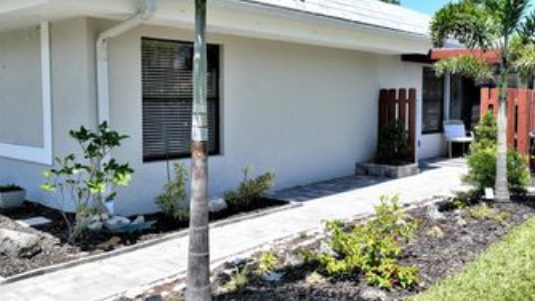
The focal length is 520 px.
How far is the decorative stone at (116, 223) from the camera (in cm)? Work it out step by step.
Endpoints: (105, 226), (129, 219)
Physical span: about 32.9 cm
Span in pixels = sqrt((129 - 105)^2 + (226 - 219)^2) = 25 px
Depth = focal length * physical span / span in pixels = 520 * 32.9 / 25 = 684.3 cm
